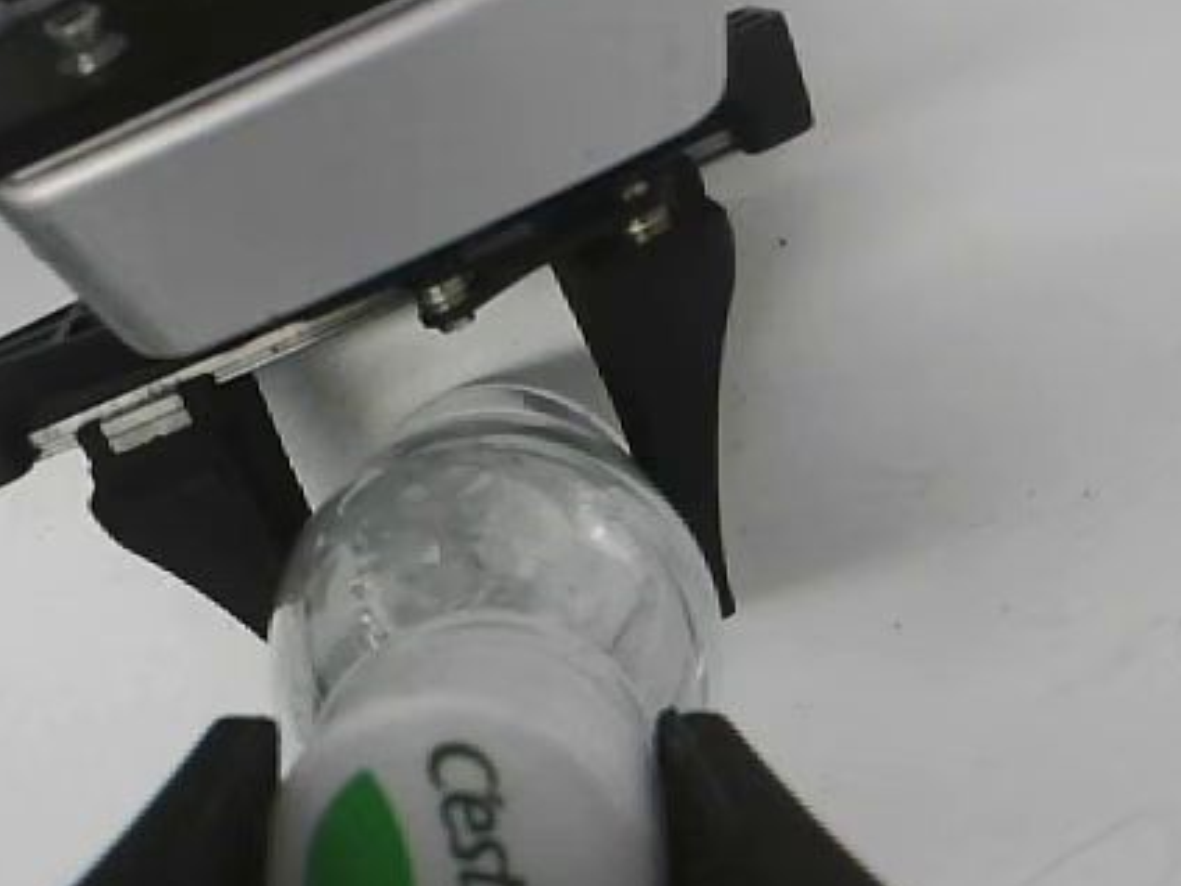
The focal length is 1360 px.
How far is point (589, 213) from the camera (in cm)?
20.0
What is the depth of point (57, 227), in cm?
12.2
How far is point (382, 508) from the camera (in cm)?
16.3
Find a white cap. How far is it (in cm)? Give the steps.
Position in the image: (469, 834)
Edge pixels: (271, 853), (661, 853)
Apparent size = 661 - 271 = 390 px
Real size ~ 2.9 cm
Distance from the camera = focal length * real size / apparent size = 1360 * 2.9 / 390 = 10.1 cm
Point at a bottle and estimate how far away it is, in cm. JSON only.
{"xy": [402, 853], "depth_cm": 9.8}
